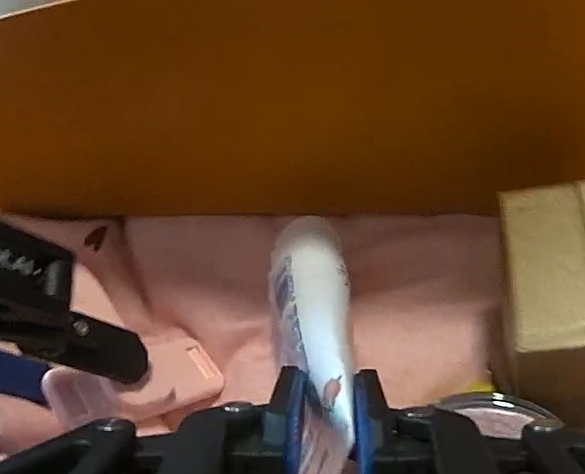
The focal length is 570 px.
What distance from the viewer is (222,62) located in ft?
0.583

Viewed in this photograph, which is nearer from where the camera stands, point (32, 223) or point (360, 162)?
point (360, 162)

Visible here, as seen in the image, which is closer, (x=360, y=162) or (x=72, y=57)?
(x=72, y=57)

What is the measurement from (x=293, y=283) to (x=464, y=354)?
0.082 m

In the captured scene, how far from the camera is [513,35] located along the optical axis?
0.150 m

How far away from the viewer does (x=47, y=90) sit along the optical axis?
19.9 cm

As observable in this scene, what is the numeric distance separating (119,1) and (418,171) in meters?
0.121

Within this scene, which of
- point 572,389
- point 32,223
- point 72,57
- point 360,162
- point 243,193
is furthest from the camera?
point 32,223

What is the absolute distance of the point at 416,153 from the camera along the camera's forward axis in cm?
20.2

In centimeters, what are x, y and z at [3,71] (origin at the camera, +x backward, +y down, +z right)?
(-19.2, -6.1, -10.8)

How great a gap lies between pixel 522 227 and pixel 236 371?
0.394 feet

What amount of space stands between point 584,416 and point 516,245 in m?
0.063

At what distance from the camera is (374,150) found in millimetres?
205

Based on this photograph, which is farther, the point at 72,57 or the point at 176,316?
the point at 176,316

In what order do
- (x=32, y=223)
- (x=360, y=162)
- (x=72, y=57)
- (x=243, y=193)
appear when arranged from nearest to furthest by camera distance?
(x=72, y=57), (x=360, y=162), (x=243, y=193), (x=32, y=223)

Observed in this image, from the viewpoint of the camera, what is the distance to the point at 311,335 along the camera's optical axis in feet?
0.465

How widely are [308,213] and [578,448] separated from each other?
0.582 ft

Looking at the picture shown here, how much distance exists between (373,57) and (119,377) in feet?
0.441

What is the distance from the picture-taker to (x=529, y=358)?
0.146m

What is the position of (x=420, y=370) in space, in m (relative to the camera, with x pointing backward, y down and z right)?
(-0.203, 0.048, 0.046)

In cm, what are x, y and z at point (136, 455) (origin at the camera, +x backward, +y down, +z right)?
(-8.2, 3.3, -2.4)

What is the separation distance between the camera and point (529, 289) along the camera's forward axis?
0.503 feet

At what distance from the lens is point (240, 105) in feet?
0.636
